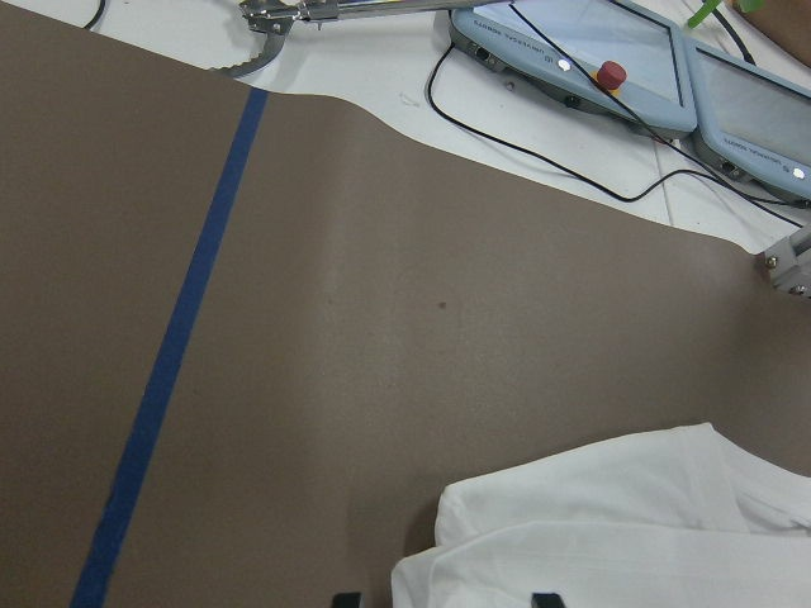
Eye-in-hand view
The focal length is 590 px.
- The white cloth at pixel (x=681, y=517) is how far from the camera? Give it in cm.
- 29.7cm.
